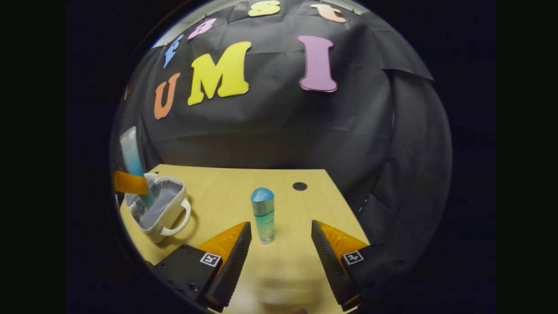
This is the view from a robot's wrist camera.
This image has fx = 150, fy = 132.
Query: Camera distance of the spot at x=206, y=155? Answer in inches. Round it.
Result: Relative to the camera, the spot at x=206, y=155 sits at a depth of 29 in.
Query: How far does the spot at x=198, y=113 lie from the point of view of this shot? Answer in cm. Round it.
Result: The distance from the camera to the spot at x=198, y=113 is 65 cm.
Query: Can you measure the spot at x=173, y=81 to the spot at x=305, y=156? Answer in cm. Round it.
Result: The direct distance between the spot at x=173, y=81 and the spot at x=305, y=156 works out to 91 cm.
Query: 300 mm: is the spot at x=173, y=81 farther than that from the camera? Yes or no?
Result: Yes
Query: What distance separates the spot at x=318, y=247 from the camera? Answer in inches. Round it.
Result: From the viewpoint of this photo, the spot at x=318, y=247 is 4 in away.
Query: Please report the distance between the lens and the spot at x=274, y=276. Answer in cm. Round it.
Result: The camera is separated from the spot at x=274, y=276 by 20 cm.
